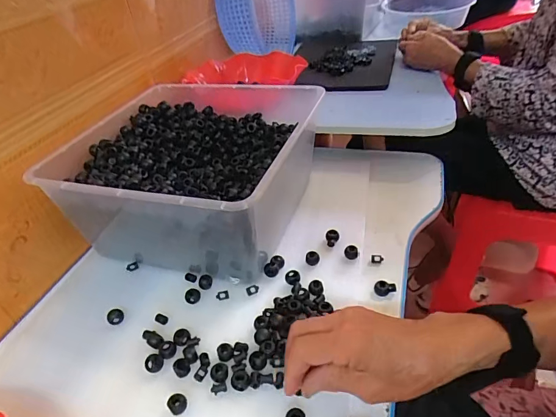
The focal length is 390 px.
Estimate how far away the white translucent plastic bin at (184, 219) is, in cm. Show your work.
Opposite edges: (24, 180), (309, 180)
Real span ≈ 41.0 cm
Span in pixels = 309 − 24 = 285 px
Depth = focal length × real span / span in pixels = 390 × 41.0 / 285 = 56.1 cm
